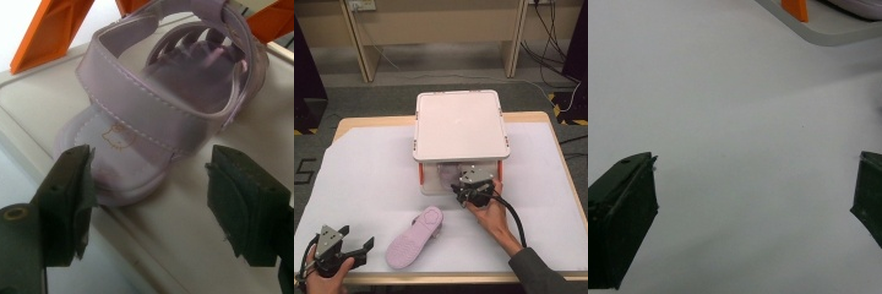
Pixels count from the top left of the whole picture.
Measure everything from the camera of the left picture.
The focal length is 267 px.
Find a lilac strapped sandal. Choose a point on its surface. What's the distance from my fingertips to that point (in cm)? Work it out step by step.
Where the fingertips would meet: pixel (147, 167), depth ≈ 11.2 cm
Lilac strapped sandal: pixel (162, 115), depth ≈ 9.0 cm
Ahead = object depth - fingertip depth = 9.0 - 11.2 = -2.2 cm
Right of the fingertips ≈ 0.3 cm
Down from the fingertips ≈ -1.9 cm
Straight-line distance = √(ahead² + right² + down²) = √((-2.2)² + 0.3² + (-1.9)²) = 2.9 cm
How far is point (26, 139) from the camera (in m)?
0.14
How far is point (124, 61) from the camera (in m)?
0.20
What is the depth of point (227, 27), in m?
0.12
